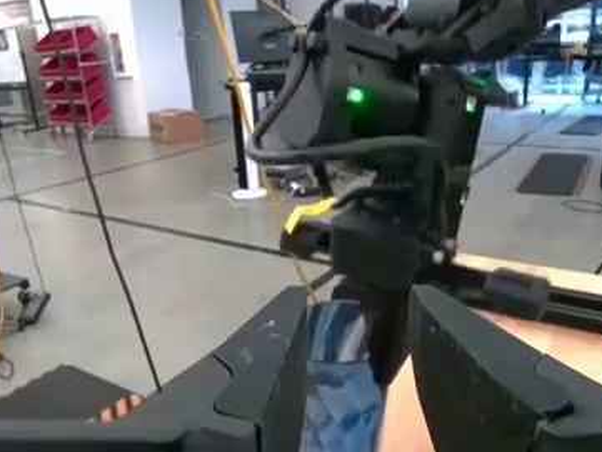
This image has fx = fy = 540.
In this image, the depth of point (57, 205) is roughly 478.2 cm.
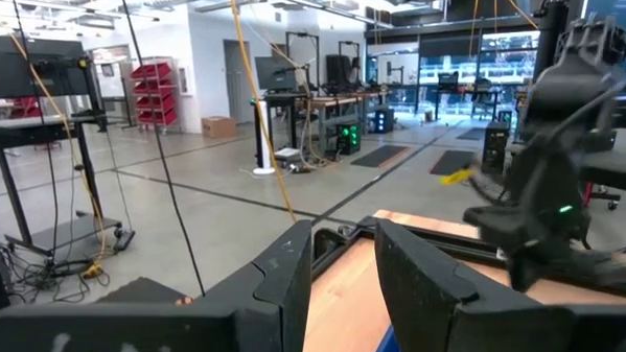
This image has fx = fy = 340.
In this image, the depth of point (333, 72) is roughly 574.7 cm.
